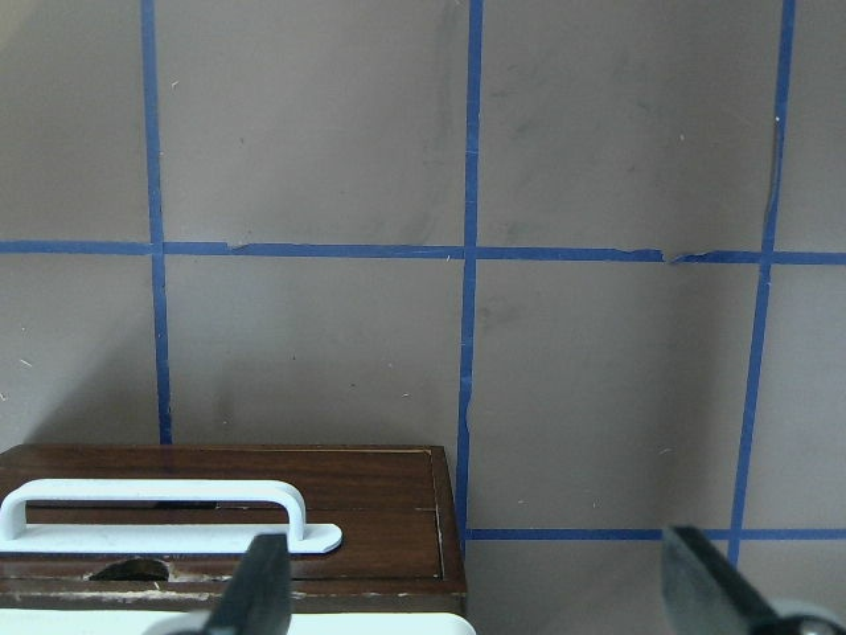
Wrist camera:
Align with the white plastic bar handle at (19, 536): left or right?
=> left
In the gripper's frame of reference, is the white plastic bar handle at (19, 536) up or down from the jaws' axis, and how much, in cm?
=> down by 8.3 cm
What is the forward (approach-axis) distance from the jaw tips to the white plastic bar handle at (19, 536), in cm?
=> 17.4 cm
